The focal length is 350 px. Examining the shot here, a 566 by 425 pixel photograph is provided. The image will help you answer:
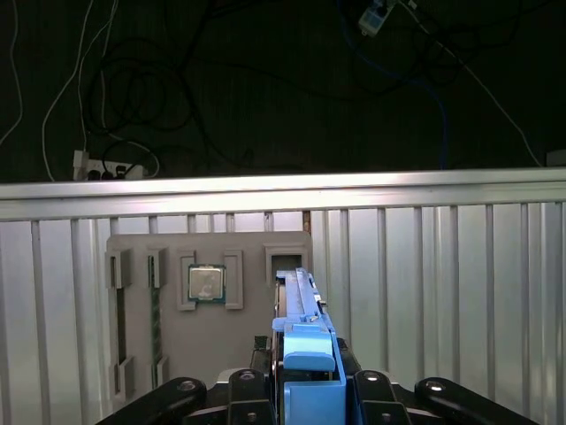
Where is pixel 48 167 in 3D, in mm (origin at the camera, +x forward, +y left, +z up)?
(1178, 799, 168)

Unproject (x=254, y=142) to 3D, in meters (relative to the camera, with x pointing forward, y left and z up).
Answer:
(1.199, 0.099, 0.254)

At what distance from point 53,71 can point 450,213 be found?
4.395 feet

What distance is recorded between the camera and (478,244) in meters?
0.380

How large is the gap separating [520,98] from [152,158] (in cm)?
131.8

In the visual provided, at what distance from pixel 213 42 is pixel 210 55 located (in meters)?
0.046

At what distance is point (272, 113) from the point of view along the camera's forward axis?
1199mm

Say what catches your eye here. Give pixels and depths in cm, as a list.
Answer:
- chip (207, 285): 34.6 cm
- dark floor (284, 115): 120.1 cm
- grey holder plate (207, 351): 35.9 cm
- power strip (100, 166): 116.4 cm
- disk (301, 305): 16.8 cm

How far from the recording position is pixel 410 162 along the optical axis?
1.230 metres

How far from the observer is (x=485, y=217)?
1.245 feet

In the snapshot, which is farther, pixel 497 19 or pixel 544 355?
pixel 497 19

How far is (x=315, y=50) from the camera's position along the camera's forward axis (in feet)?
3.928

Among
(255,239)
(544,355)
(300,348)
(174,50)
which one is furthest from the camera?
(174,50)

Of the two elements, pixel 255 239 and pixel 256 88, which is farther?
pixel 256 88

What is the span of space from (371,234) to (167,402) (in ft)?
1.009

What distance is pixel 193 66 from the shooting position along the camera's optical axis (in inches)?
46.55

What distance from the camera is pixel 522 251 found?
38.3cm

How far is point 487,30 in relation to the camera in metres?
1.221
